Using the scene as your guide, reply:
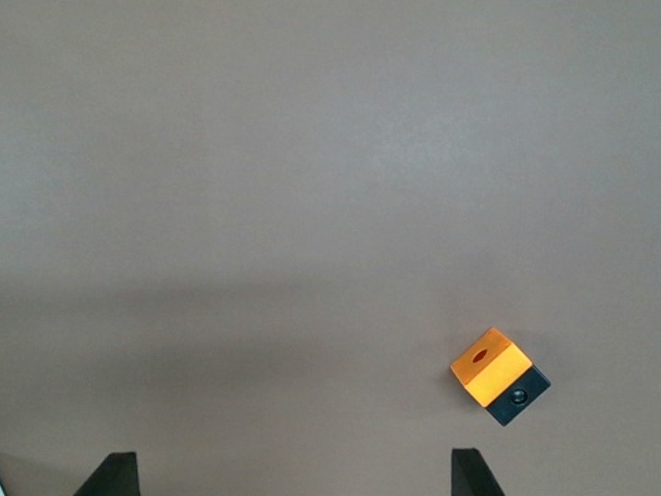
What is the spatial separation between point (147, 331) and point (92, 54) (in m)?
0.325

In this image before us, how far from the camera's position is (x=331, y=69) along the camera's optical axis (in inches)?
23.79

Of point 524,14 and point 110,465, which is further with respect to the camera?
point 524,14

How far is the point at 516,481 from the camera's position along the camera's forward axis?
65.7cm

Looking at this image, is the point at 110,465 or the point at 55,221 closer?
the point at 110,465

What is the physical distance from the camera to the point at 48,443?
65.2cm

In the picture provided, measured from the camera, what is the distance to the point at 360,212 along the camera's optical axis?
0.621m

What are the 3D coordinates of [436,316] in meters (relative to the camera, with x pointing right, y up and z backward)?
(0.126, -0.083, -0.634)

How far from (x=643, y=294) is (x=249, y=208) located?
0.480 m

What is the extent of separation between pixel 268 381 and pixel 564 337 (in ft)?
1.186

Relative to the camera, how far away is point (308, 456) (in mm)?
654

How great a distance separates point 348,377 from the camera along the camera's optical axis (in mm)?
643

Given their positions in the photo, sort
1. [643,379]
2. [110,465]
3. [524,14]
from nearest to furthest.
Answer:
1. [110,465]
2. [524,14]
3. [643,379]

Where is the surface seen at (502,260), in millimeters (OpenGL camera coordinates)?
(202, -15, -626)

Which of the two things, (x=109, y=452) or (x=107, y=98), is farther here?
(x=109, y=452)

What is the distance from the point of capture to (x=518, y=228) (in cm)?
62.2

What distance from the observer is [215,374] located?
0.643 meters

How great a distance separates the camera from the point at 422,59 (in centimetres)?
60.3

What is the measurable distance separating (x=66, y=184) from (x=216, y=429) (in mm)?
343

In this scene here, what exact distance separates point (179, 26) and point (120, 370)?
40.8cm

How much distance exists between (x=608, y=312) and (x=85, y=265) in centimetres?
62.6

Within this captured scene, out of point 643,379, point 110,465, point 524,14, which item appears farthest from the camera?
point 643,379

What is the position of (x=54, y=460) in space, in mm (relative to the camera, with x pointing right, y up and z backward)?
(-348, -268, -654)
